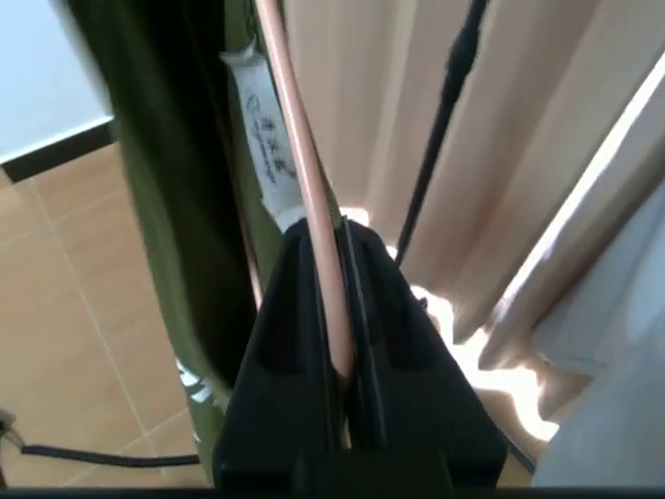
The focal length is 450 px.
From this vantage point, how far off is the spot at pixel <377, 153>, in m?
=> About 1.10 meters from the camera.
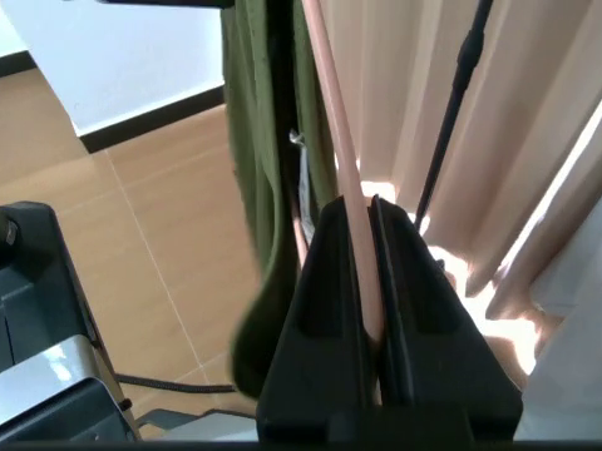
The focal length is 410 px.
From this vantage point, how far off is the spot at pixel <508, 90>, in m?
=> About 0.74 meters from the camera.
